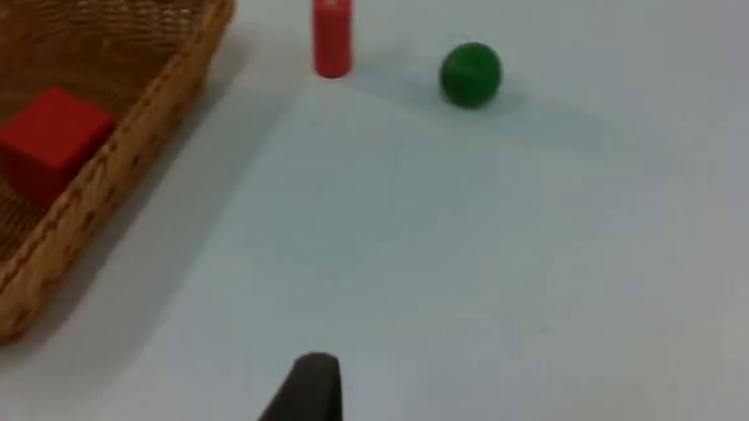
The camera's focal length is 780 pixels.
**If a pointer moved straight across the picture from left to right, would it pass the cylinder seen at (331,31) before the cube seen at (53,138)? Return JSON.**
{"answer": "no"}

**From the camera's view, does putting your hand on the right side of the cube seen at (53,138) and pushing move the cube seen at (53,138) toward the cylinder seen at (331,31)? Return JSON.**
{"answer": "no"}

